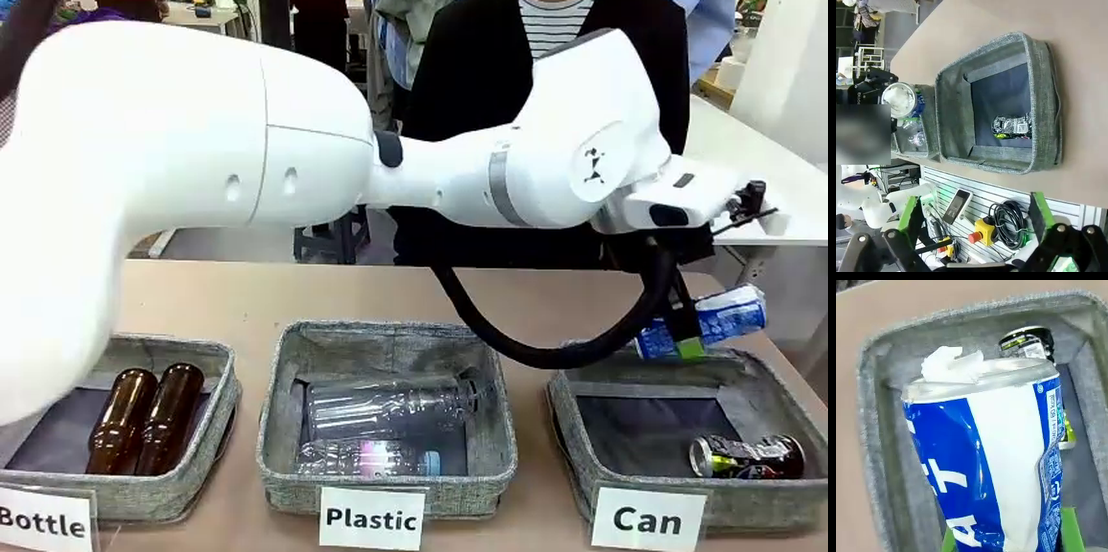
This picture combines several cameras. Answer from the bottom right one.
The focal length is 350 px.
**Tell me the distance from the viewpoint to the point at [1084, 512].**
0.312 m

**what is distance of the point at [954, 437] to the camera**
0.094 m

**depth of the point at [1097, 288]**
0.372 m

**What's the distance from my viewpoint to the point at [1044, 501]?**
0.102 m

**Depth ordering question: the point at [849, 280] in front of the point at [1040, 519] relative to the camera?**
no

